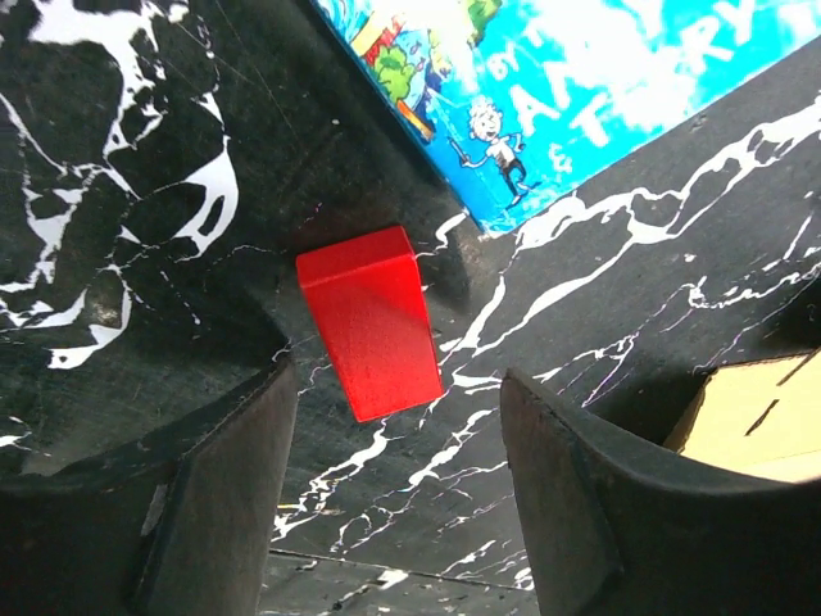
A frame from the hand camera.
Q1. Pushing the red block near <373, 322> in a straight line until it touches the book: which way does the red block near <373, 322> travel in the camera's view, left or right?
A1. right

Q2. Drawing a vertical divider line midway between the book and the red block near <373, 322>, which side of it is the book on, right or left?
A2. right

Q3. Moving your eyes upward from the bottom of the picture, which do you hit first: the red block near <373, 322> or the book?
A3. the red block

